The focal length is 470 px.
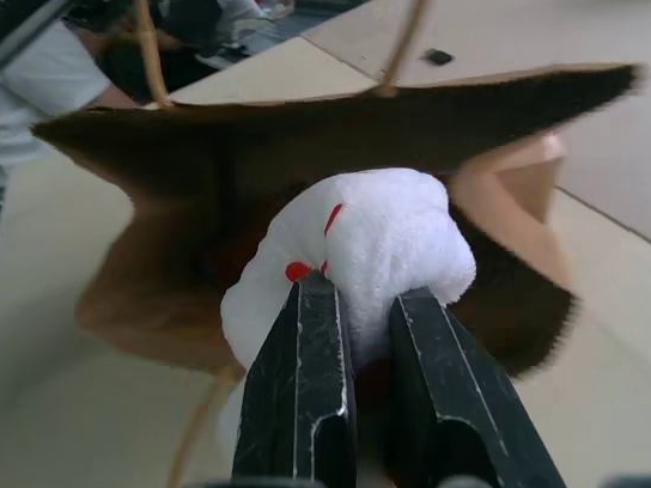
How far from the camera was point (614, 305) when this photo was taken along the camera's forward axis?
0.675ft

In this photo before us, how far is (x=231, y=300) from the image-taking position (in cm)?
13.1

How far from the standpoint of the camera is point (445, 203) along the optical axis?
10.1 centimetres

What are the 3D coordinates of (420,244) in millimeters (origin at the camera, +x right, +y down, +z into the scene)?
(17, 0, 85)

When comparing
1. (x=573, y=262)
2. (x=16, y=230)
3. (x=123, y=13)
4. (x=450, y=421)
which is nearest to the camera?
(x=450, y=421)

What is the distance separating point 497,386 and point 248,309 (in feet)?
0.246

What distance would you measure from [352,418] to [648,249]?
221 mm

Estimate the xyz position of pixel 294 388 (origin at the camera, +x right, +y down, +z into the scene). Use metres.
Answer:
(-0.004, 0.018, 0.061)

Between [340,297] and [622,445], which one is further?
[622,445]

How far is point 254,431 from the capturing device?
5.8 centimetres

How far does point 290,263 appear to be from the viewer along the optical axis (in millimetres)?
112

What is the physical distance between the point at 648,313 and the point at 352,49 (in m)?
0.396

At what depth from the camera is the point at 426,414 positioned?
0.200ft

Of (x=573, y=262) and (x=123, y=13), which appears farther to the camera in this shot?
(x=573, y=262)

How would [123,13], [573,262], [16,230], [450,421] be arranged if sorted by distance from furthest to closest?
[16,230], [573,262], [123,13], [450,421]

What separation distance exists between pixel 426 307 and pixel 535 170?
0.165 m

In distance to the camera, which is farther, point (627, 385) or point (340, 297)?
point (627, 385)

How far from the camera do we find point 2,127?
79.0cm

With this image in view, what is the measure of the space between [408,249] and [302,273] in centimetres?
3.1

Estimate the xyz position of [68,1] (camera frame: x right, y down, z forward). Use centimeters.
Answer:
(-7.7, -7.3, 13.8)

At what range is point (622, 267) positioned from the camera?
0.220m

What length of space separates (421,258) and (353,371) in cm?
2.3

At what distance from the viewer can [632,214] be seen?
239mm
